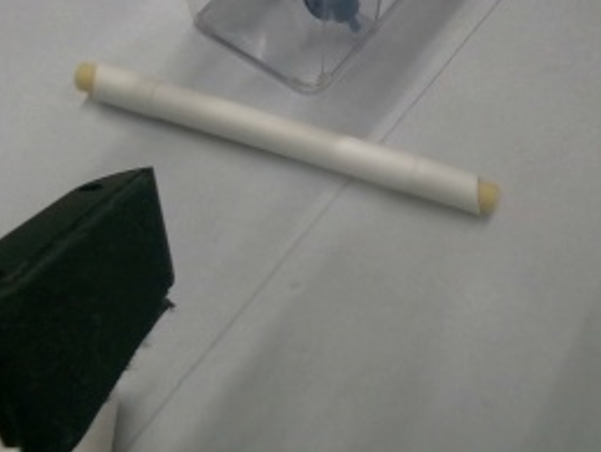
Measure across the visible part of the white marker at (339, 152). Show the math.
True span ≈ 14.7 cm
Opposite edges: (75, 74), (497, 200)
Span in the image = sqrt((497 - 75)^2 + (200 - 74)^2) = 440 px
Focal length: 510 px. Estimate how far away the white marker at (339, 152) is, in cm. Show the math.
Depth = focal length * true span / span in the image = 510 * 14.7 / 440 = 17.0 cm
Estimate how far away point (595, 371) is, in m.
0.158
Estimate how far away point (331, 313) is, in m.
0.157
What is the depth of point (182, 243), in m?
0.160
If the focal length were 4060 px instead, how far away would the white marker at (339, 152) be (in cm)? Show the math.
Depth = focal length * true span / span in the image = 4060 * 14.7 / 440 = 135.6 cm
